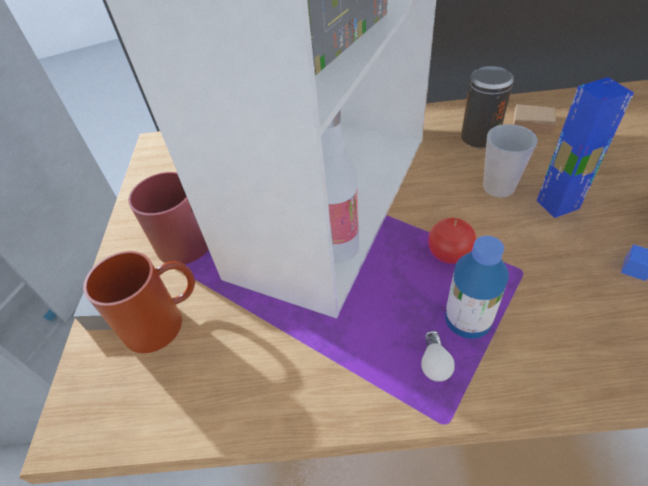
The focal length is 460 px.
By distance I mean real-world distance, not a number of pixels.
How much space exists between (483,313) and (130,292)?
44.3cm

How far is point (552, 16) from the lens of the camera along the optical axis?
0.910 metres

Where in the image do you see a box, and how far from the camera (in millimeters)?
[535,118], 810 millimeters

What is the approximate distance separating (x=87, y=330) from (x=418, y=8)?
64.5 cm

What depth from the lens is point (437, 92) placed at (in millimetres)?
1019

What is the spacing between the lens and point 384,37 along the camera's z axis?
488mm

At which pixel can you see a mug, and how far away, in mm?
(169, 226), 618 mm

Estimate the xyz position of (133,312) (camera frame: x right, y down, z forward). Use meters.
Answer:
(-0.217, 0.079, 0.521)

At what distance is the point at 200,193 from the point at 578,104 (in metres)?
0.474

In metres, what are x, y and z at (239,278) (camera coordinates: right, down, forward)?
(-0.116, 0.048, 0.627)

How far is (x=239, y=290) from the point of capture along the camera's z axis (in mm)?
638

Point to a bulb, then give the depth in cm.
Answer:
[436,359], 50.8 cm

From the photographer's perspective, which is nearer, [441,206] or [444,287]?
[444,287]

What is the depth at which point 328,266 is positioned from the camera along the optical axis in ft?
1.692

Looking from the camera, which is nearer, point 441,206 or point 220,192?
point 220,192

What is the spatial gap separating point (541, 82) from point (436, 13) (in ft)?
1.001

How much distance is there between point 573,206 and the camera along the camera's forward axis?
677 mm

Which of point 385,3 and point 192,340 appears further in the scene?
point 192,340

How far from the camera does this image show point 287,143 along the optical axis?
1.325 ft

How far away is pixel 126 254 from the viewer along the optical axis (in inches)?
21.86
